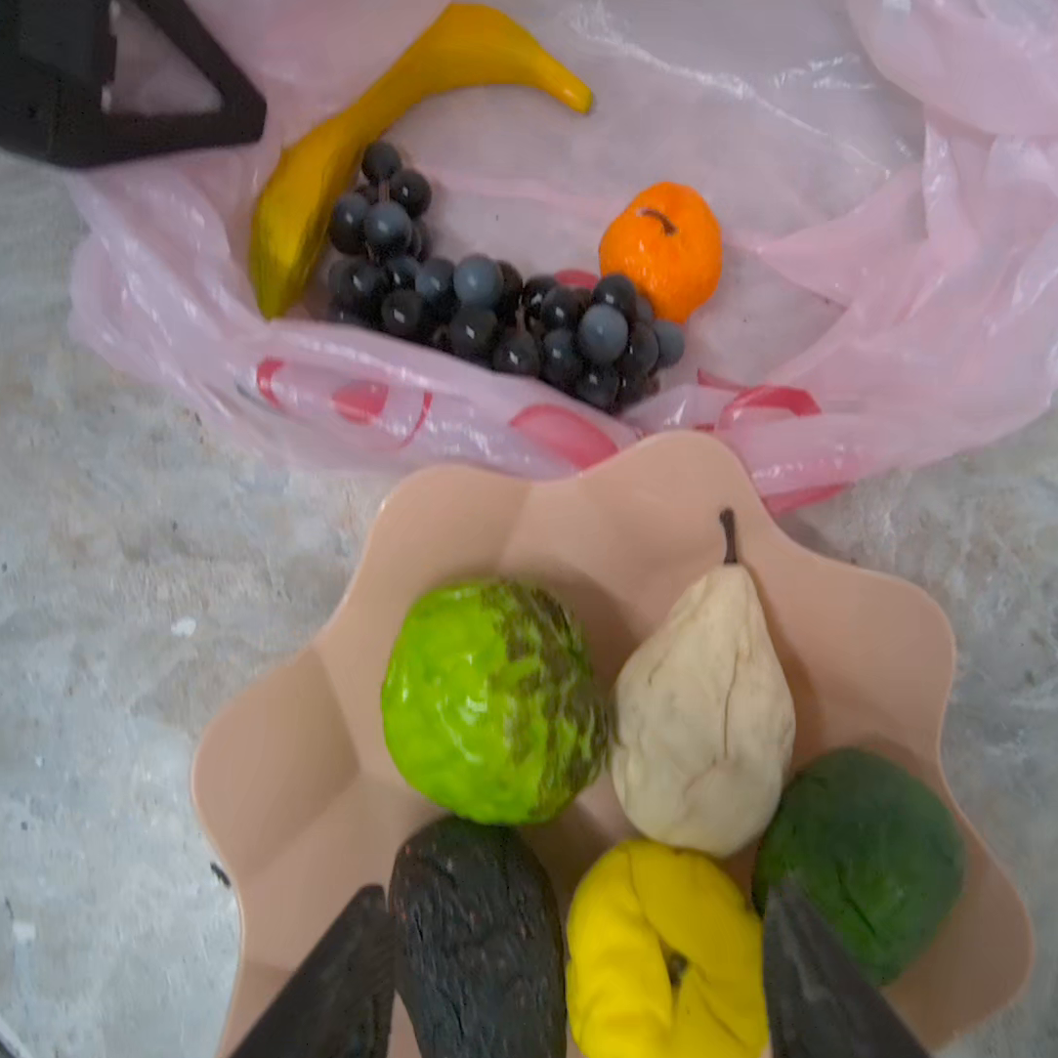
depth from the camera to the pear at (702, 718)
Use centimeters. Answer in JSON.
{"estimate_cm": 20.9}
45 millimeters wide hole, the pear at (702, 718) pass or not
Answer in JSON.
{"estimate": false}
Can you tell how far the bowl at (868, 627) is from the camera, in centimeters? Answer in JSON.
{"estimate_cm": 23.2}
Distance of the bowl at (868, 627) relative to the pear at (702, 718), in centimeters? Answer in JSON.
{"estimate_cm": 7.2}
